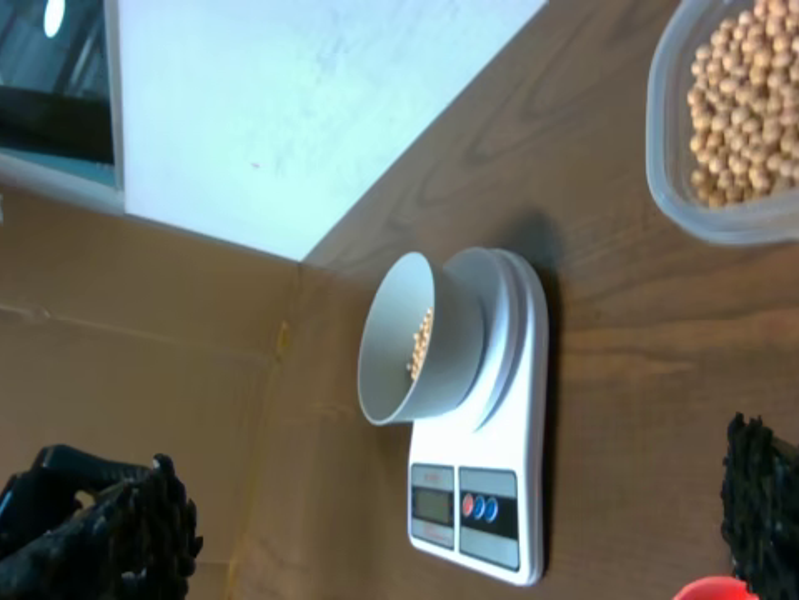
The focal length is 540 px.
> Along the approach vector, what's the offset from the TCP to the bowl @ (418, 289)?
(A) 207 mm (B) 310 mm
B
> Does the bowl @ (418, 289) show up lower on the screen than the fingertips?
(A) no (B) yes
A
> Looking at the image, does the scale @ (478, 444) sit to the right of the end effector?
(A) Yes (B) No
A
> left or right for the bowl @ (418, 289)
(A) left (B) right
A
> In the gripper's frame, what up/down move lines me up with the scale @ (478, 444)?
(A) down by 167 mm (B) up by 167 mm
A
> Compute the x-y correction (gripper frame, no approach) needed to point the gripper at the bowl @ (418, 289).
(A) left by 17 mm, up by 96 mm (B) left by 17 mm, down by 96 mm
B
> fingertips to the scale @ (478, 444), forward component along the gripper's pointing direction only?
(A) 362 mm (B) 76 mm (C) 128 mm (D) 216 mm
D
